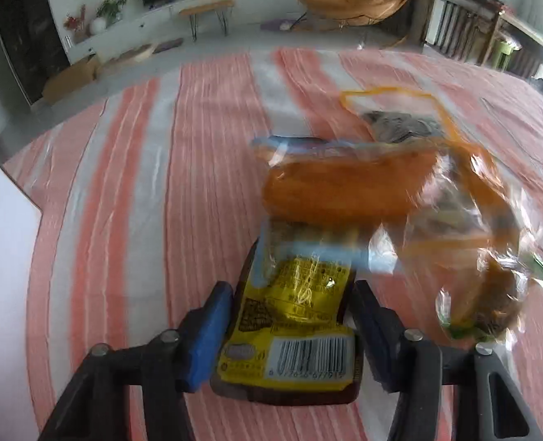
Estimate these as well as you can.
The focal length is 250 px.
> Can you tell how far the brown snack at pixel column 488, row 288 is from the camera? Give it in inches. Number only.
3.6
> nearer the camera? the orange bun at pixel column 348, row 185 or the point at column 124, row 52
orange bun at pixel column 348, row 185
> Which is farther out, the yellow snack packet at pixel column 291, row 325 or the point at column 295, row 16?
point at column 295, row 16
